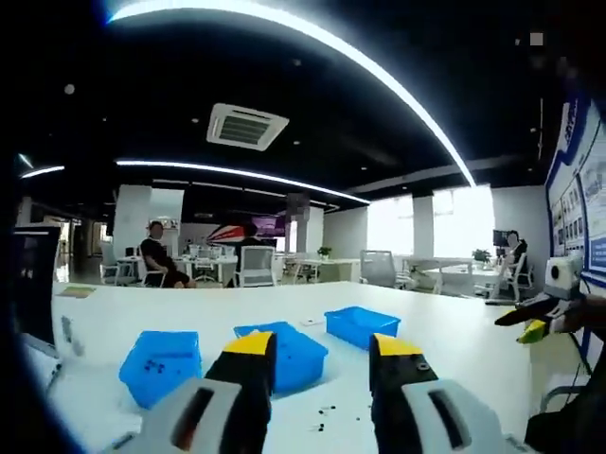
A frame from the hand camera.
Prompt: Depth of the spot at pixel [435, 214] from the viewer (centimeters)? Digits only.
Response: 441.6

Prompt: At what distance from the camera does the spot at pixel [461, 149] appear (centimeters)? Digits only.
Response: 242.1

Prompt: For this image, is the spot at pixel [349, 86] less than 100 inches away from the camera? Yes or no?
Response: Yes

